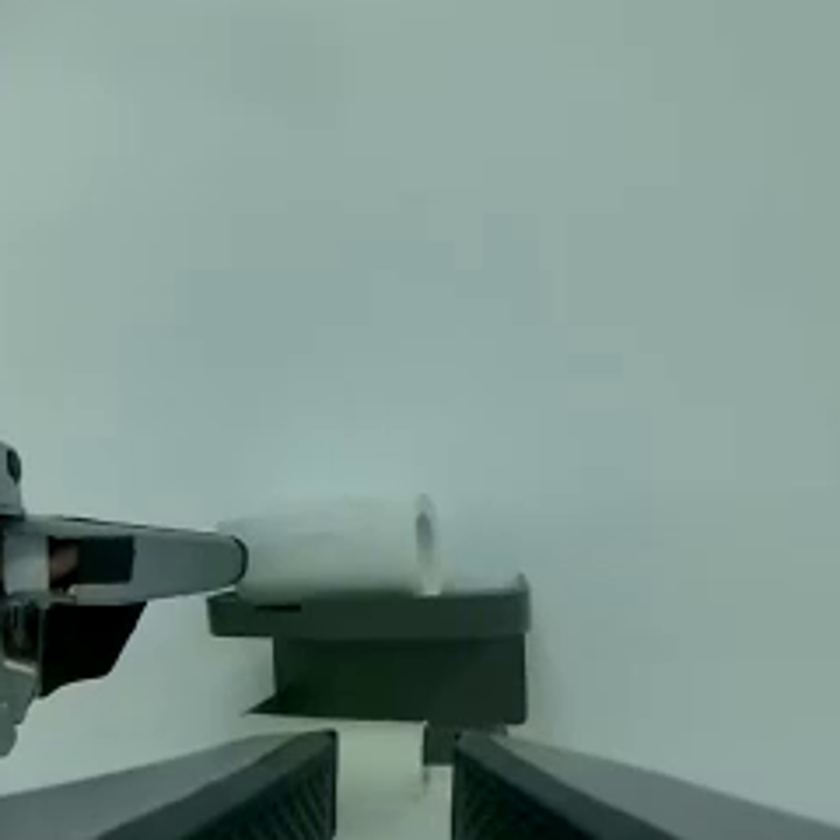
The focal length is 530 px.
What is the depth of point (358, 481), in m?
0.332
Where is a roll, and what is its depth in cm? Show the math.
Position in the image: (341, 547)
Endpoints: (328, 502), (333, 596)
Span in the image = sqrt((333 - 328)^2 + (596 - 502)^2) = 94 px
Physical span: about 4.4 cm
Distance = focal length * physical span / span in the image = 530 * 4.4 / 94 = 24.8 cm
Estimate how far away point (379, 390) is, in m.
0.337
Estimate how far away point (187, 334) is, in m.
0.374
